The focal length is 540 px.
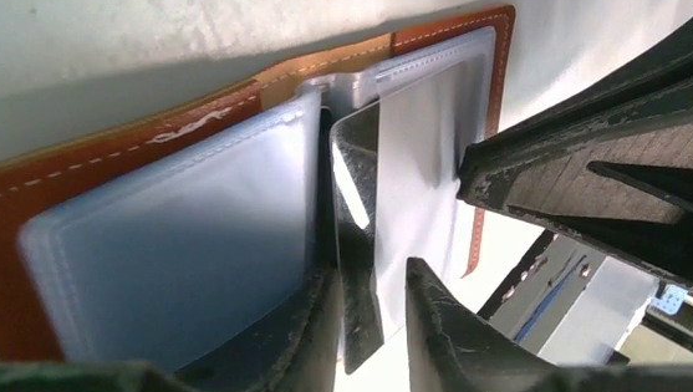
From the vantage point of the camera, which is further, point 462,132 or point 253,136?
point 462,132

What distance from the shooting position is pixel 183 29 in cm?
9.5

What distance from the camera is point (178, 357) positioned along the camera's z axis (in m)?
0.11

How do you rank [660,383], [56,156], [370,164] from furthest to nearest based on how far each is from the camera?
1. [370,164]
2. [56,156]
3. [660,383]

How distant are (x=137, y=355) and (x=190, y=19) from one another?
0.207 ft

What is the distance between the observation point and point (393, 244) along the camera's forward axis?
16.1cm

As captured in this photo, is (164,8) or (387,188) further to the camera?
(387,188)

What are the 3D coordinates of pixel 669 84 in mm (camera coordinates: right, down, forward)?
(92, -32, 146)

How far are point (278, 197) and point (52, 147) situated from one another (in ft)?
0.15

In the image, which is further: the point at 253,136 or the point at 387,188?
the point at 387,188

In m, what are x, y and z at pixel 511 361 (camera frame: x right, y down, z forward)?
(0.024, 0.024, 0.076)

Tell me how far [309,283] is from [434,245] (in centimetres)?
7.4

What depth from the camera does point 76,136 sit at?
3.53 inches

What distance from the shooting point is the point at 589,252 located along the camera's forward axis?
1.200 ft

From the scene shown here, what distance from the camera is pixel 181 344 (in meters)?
0.11

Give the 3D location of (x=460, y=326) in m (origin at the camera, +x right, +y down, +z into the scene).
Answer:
(0.020, 0.023, 0.092)

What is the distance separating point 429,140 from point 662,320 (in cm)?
432.7

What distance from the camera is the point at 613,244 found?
15.7cm

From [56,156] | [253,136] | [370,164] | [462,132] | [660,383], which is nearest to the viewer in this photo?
[660,383]

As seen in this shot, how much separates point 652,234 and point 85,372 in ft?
0.55

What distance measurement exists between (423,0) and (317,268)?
0.241ft

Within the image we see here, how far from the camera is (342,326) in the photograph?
0.507ft

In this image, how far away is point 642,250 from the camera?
15.7cm
